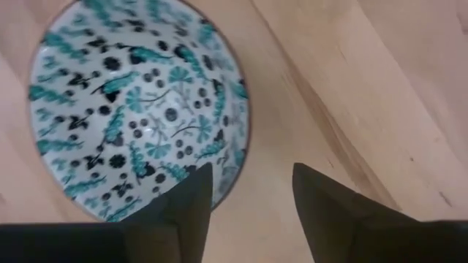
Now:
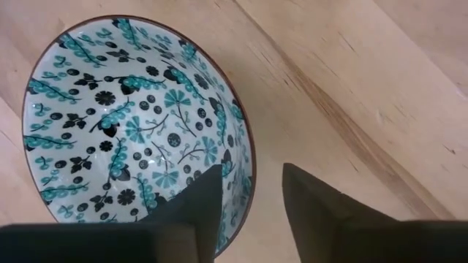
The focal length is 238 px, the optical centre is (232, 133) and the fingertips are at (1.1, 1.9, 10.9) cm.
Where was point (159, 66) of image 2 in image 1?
[171, 42]
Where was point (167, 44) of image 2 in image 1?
[185, 22]
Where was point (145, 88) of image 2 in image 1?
[152, 61]
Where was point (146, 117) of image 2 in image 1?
[148, 89]
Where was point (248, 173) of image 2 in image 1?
[241, 146]
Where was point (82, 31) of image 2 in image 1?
out of view
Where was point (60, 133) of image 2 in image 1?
[64, 89]
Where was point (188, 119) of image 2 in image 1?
[188, 97]
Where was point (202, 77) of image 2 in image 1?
[211, 57]
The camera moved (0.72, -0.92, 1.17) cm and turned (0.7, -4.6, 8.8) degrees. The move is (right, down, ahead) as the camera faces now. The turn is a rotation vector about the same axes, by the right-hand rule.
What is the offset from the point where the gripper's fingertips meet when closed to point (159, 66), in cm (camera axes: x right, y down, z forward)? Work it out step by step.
Same point in image 1: (171, 42)
Lens distortion: small
Corrected for the turn = (171, 42) rotated by (-0.7, 4.6, -8.8) degrees = (179, 56)
Shift in x = 179 - 159 = 20 px
Pixels from centre = 179 - 232 = -53 px
Depth = (focal length × move right - pixels from centre × move ahead) / shift = (238 × 0.72 - (-53) × 1.17) / 20 = (171.36 - (-62.01)) / 20 = 233.37 / 20 = 11.7 cm
Right of the camera = (x - centre x) × depth / focal length = (159 - 232) × 11.7 / 238 = -3.6 cm
Down from the camera = (y - centre y) × depth / focal length = (66 - 133) × 11.7 / 238 = -3.3 cm
From the fingertips = (right, down, depth) - fingertips = (-3.6, -3.3, 11.7) - (1.1, 1.9, 10.9) = (-4.7, -5.2, 0.8) cm
Would the fingertips close on that exact spot? no
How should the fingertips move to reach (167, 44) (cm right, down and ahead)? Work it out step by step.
Same point in image 1: (185, 22)
Lens distortion: small
Corrected for the turn = (185, 22) rotated by (-0.7, 4.6, -8.8) degrees = (189, 34)
Shift in x = 189 - 167 = 22 px
Pixels from centre = 189 - 232 = -43 px
Depth = (focal length × move right - pixels from centre × move ahead) / shift = (238 × 0.72 - (-43) × 1.17) / 22 = (171.36 - (-50.31)) / 22 = 221.67 / 22 = 10.1 cm
Right of the camera = (x - centre x) × depth / focal length = (167 - 232) × 10.1 / 238 = -2.8 cm
Down from the camera = (y - centre y) × depth / focal length = (44 - 133) × 10.1 / 238 = -3.8 cm
From the fingertips = (right, down, depth) - fingertips = (-2.8, -3.8, 10.1) - (1.1, 1.9, 10.9) = (-3.9, -5.7, -0.8) cm
Would the fingertips close on that exact spot? no
